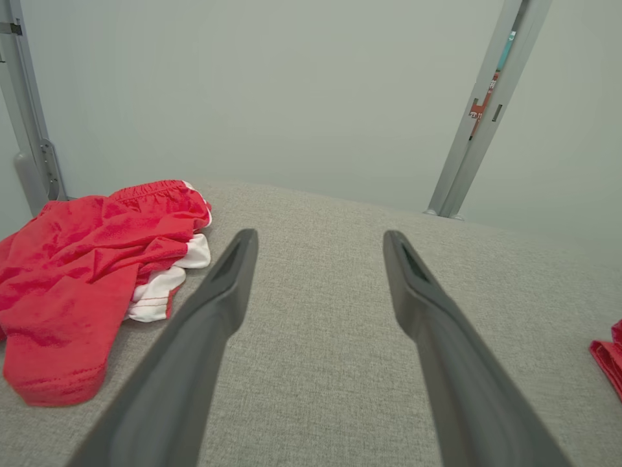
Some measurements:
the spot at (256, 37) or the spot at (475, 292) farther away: The spot at (256, 37)
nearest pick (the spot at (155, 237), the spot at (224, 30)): The spot at (155, 237)
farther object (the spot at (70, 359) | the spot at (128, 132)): The spot at (128, 132)
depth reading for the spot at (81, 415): 177 millimetres
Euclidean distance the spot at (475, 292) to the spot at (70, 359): 323 millimetres
